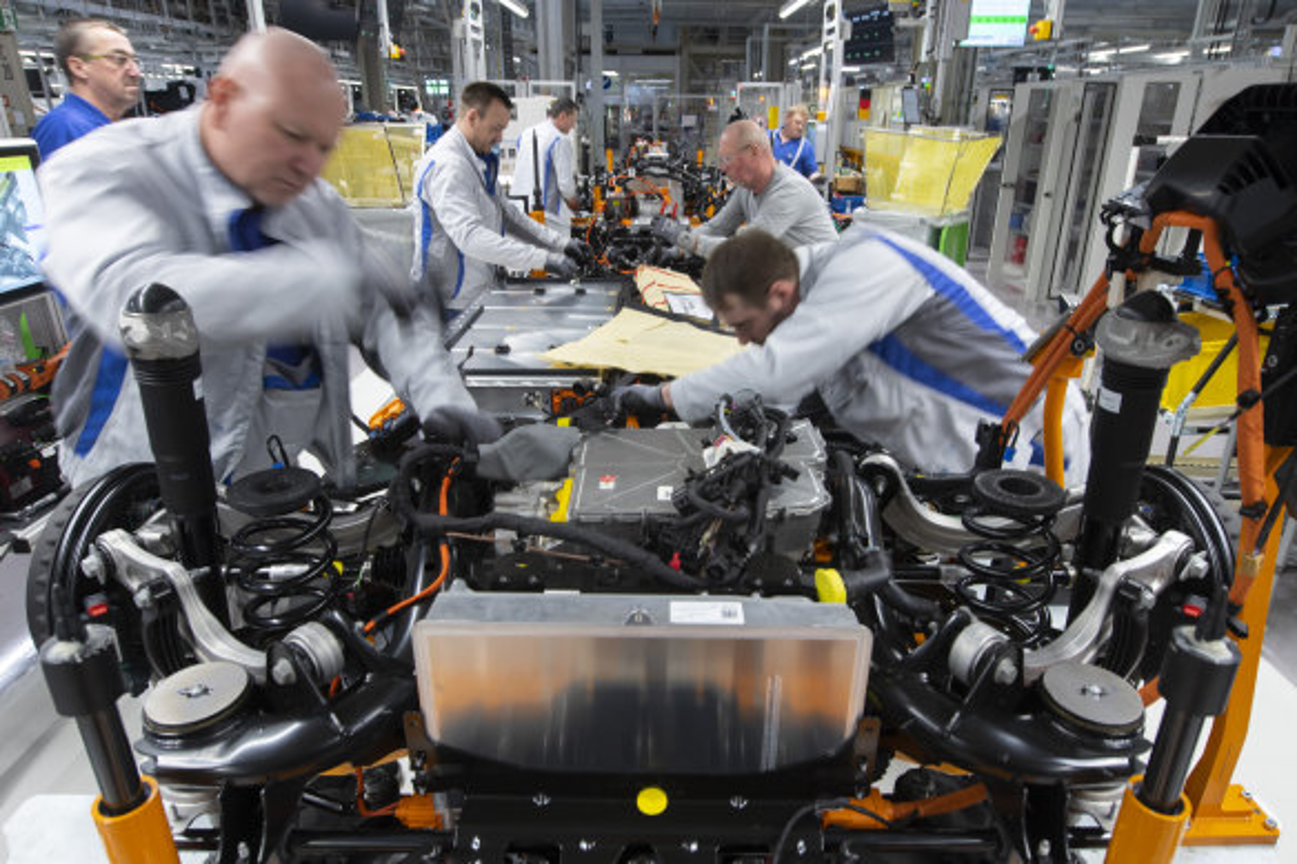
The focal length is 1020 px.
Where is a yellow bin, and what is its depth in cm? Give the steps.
Location: (1202, 360)
Edges: (1193, 407), (1227, 320)
Size in pixels = sqrt((1227 - 1193)^2 + (407 - 320)^2) = 93 px
Actual size ≈ 29.1 cm
Depth = focal length * actual size / size in pixels = 1020 * 29.1 / 93 = 319.2 cm
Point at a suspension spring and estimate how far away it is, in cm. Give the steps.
Location: (1013, 551)
Edges: (1011, 471), (1016, 638)
Size in pixels = sqrt((1016 - 1011)^2 + (638 - 471)^2) = 167 px
Actual size ≈ 23.1 cm
Depth = focal length * actual size / size in pixels = 1020 * 23.1 / 167 = 141.1 cm
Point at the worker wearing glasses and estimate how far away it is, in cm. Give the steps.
Location: (756, 198)
Edges: (654, 218), (816, 192)
Size in pixels = sqrt((816 - 654)^2 + (218 - 192)^2) = 164 px
Actual size ≈ 55.9 cm
Depth = focal length * actual size / size in pixels = 1020 * 55.9 / 164 = 347.7 cm
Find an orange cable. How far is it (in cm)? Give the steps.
Location: (440, 574)
Edges: (371, 631), (458, 460)
Size in pixels = sqrt((458 - 371)^2 + (631 - 460)^2) = 192 px
Actual size ≈ 25.4 cm
Depth = focal length * actual size / size in pixels = 1020 * 25.4 / 192 = 134.9 cm
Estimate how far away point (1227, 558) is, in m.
1.343
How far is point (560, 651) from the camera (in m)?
1.081
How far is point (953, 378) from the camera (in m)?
1.956
